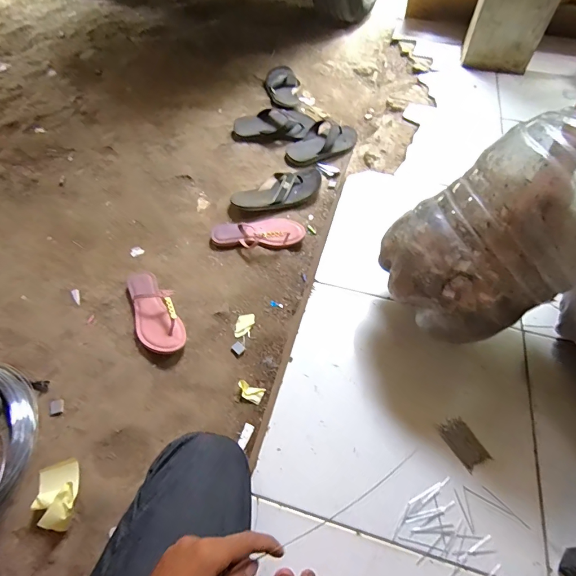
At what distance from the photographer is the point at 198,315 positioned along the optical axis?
2.645ft

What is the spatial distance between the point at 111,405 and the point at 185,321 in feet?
0.686

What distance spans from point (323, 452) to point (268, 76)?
4.057 feet

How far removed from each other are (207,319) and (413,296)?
1.436 ft

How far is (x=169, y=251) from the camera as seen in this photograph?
91.9 cm

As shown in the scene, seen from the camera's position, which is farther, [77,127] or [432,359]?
[77,127]

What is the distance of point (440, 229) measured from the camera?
1.776 feet

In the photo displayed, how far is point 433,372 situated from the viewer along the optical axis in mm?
632

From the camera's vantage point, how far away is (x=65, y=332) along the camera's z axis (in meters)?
0.780

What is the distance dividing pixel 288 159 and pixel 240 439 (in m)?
0.777

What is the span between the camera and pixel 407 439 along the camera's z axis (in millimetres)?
576

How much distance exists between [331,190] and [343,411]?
0.646 m

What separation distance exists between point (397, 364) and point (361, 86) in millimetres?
1125

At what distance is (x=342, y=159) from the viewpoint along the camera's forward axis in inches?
44.71

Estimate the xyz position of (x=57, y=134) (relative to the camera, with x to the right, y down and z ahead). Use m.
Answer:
(-0.697, -0.463, 1.127)

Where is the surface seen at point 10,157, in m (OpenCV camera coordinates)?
(-0.775, -0.364, 1.040)

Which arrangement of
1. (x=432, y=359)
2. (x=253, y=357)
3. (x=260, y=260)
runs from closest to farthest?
(x=432, y=359) < (x=253, y=357) < (x=260, y=260)

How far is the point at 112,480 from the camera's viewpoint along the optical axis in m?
0.615

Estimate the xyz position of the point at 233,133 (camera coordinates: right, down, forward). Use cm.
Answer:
(-16.3, -46.5, 113.1)

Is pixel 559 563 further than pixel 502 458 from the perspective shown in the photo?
No

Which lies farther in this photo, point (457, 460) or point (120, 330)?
point (120, 330)

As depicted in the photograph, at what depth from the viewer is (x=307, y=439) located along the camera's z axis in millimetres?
579

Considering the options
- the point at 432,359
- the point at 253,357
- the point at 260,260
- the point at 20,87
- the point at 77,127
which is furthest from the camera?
the point at 20,87
